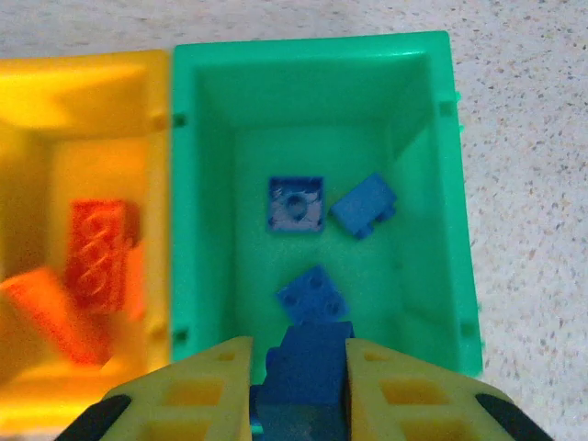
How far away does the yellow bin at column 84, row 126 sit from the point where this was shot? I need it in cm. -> About 20.8 cm.
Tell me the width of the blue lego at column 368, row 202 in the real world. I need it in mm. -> About 21 mm.
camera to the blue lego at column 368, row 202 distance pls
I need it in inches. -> About 7.5 in.
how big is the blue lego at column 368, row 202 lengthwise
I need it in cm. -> About 3.2 cm.
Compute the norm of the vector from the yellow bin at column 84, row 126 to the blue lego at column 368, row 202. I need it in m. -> About 0.169 m.
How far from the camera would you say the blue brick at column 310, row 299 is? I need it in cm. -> About 19.5 cm.
